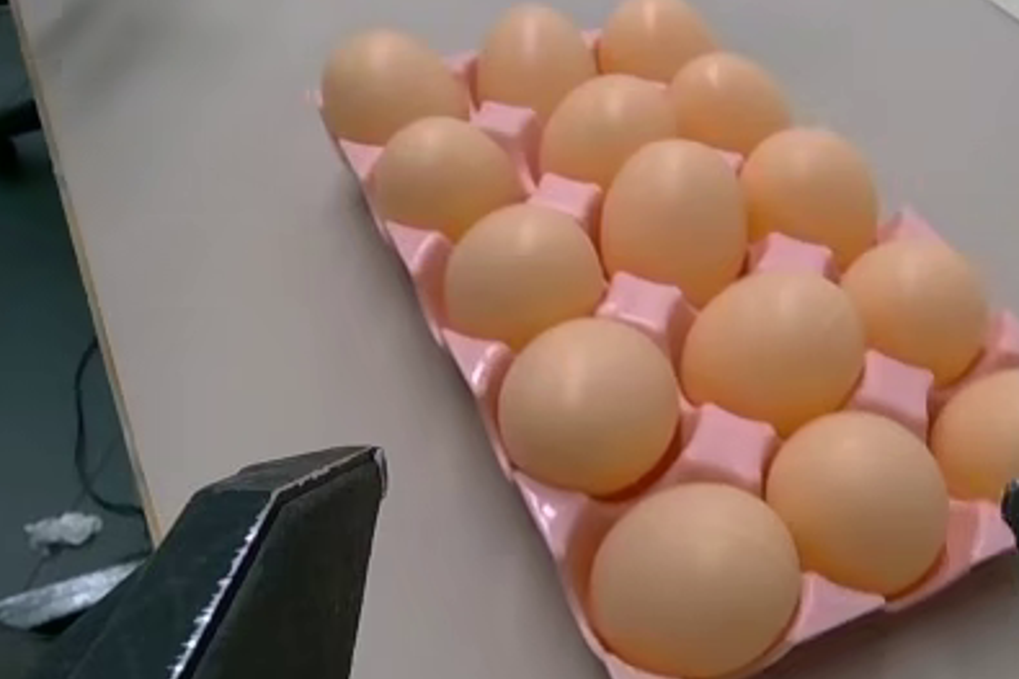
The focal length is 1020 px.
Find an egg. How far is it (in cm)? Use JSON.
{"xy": [695, 579], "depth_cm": 19.9}
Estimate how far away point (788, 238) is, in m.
0.277
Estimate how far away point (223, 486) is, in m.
0.078
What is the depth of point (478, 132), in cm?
29.2
